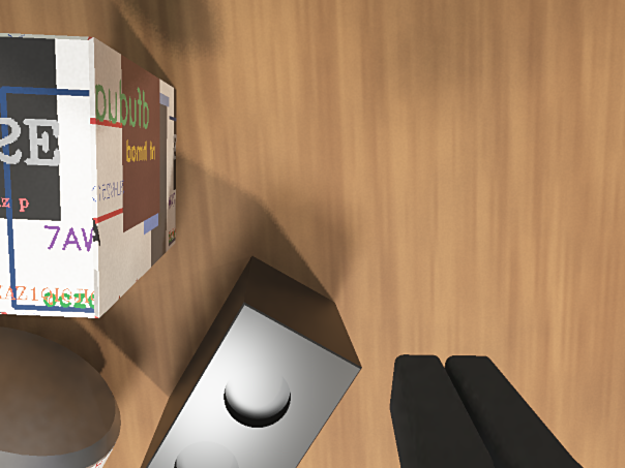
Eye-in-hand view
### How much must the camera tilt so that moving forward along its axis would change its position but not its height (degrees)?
79 deg

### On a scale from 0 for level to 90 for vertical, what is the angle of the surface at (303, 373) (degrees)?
0 deg

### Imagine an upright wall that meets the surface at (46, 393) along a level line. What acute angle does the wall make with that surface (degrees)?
0 deg

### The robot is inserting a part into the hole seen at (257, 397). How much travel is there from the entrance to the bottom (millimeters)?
5 mm

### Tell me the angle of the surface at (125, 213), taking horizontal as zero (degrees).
90 deg

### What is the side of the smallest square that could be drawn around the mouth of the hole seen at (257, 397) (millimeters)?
19 mm

